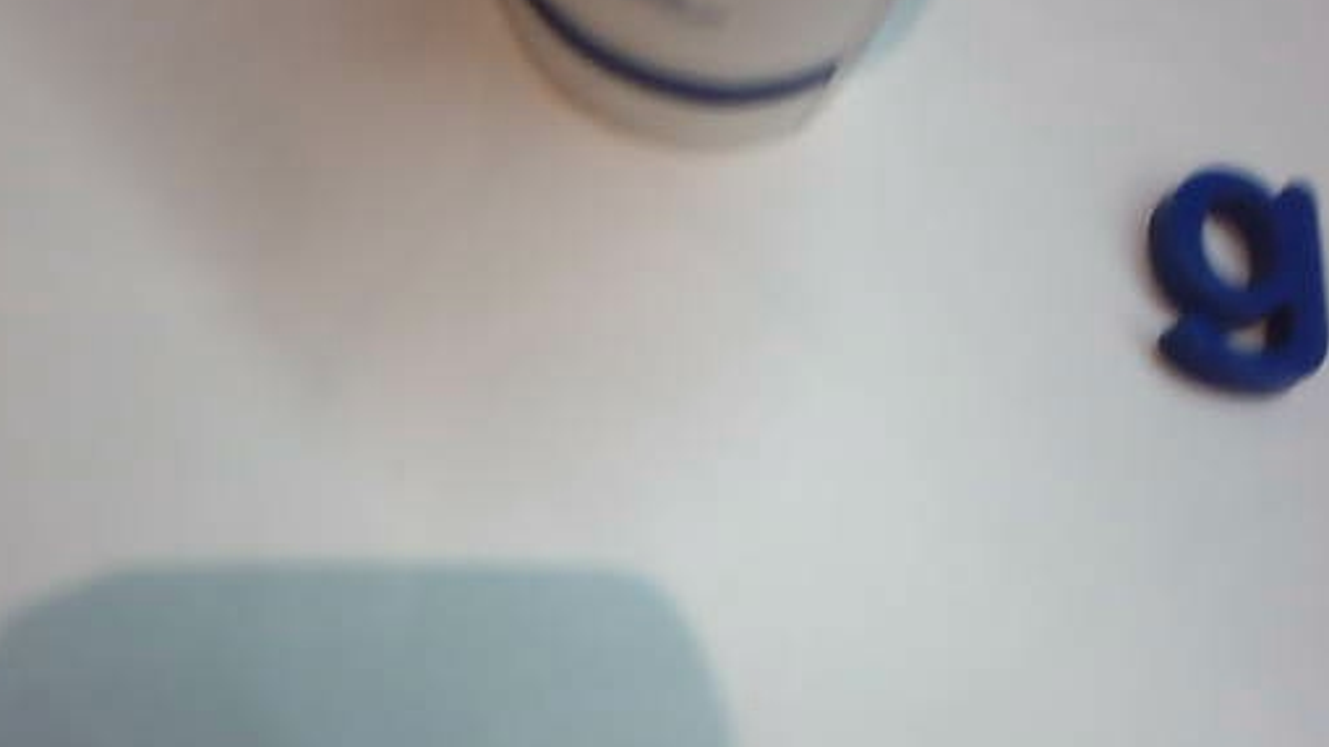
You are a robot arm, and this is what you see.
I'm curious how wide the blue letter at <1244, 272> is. About 0.9 in.
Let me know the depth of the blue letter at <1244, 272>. About 6.6 in.
